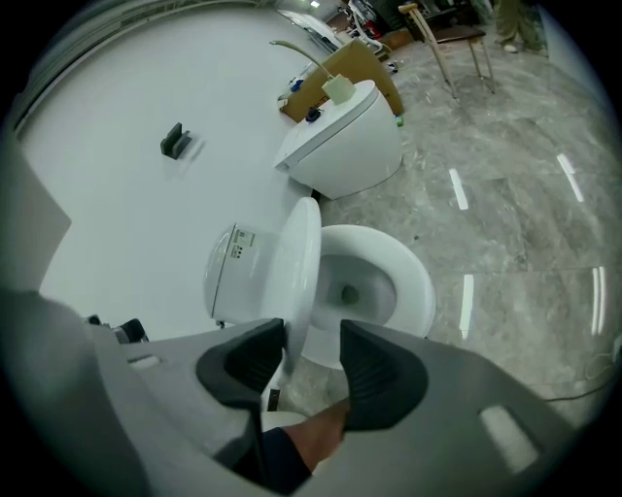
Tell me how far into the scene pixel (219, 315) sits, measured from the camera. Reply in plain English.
44.7 cm from the camera.
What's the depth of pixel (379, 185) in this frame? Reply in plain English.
Around 82.5 cm.
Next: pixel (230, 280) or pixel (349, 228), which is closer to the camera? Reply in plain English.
Pixel (349, 228), by the look of it.
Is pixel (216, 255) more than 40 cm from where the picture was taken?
yep
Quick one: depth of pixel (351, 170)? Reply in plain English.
I'd say 75.4 cm.
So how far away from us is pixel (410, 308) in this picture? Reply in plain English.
It's roughly 19.9 cm from the lens.
